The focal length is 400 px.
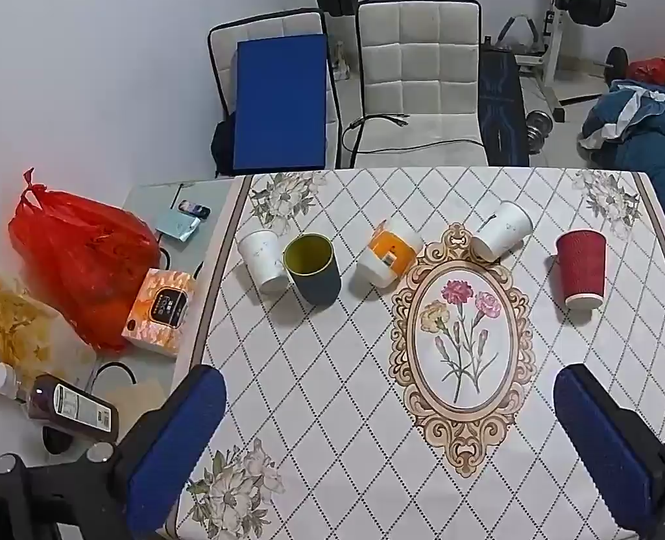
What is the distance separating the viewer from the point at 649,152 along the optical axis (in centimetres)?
117.7

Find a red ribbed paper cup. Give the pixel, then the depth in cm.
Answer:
(580, 268), 50.3 cm

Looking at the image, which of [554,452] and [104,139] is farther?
[104,139]

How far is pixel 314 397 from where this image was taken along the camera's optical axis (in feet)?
1.789

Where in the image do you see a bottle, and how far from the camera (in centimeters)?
[62, 403], 44.1 centimeters

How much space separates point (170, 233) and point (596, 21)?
6.727ft

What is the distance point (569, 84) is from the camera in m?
1.932

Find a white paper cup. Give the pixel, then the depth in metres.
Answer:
(263, 260), 0.612 metres

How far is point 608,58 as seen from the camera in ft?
6.054

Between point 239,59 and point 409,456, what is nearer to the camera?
point 409,456

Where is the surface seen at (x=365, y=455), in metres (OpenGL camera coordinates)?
(0.038, -0.248, -0.490)

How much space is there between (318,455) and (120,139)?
0.796 m

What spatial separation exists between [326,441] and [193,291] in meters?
0.327

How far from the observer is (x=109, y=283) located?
603 mm

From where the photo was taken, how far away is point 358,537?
0.430 meters

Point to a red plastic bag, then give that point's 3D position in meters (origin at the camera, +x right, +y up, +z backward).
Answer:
(82, 257), at (-0.415, 0.014, -0.562)

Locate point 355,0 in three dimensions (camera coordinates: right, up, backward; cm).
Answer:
(6.9, 127.2, -157.9)

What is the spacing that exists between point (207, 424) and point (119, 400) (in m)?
0.616

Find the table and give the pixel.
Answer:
(322, 426)

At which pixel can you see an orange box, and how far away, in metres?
[159, 312], 0.602 metres

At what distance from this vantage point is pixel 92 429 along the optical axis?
499 mm

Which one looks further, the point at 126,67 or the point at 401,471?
the point at 126,67

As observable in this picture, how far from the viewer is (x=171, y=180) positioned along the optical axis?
3.456ft
